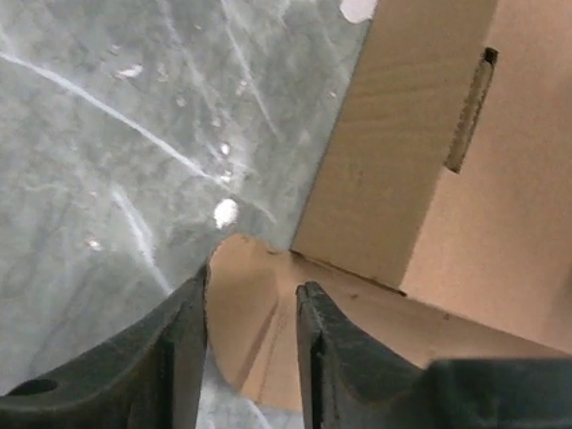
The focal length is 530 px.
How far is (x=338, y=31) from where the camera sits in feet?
0.538

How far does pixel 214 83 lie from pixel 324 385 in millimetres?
92

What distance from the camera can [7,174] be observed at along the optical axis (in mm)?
125

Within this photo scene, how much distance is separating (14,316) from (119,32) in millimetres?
77

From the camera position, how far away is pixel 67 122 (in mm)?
130

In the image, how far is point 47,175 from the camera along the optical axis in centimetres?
12.9

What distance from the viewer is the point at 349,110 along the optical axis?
0.162 m

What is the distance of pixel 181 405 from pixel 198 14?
0.329 ft

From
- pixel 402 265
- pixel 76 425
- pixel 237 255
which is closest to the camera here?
pixel 76 425

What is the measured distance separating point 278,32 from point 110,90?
0.170 ft

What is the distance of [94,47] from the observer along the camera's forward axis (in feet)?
0.429

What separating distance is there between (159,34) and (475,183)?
0.089 metres

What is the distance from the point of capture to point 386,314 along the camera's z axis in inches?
7.05

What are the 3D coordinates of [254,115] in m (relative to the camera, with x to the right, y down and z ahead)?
(-0.009, -0.029, 0.154)

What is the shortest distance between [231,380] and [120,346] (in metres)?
0.071

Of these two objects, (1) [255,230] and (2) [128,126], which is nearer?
(2) [128,126]

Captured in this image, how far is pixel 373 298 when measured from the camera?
0.174 meters

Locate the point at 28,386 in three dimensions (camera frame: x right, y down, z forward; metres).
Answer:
(-0.038, 0.025, 0.075)

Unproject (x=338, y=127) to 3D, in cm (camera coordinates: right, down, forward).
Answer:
(1.6, -2.7, 16.4)

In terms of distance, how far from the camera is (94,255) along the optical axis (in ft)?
0.451

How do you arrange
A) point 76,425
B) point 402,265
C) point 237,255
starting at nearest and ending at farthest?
point 76,425 < point 402,265 < point 237,255
